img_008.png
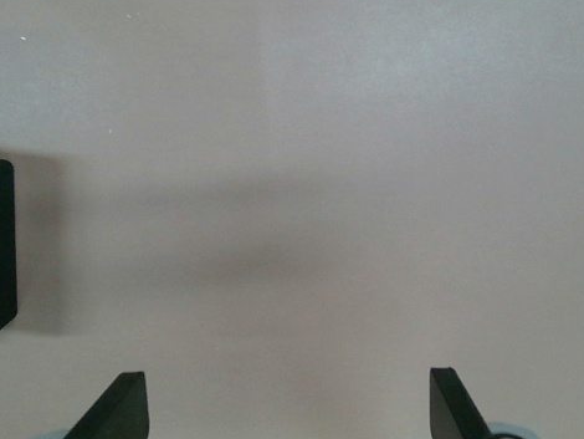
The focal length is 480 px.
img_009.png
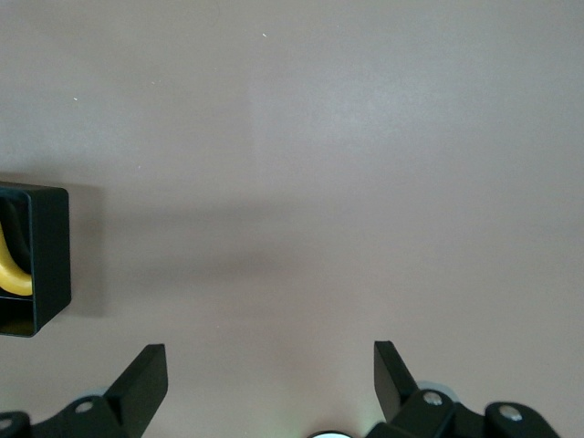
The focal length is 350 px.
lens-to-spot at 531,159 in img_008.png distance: 23 in
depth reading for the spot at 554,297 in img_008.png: 24 in
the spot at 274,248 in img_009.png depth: 25 in
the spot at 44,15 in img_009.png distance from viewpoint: 22 in
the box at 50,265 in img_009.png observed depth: 23 in
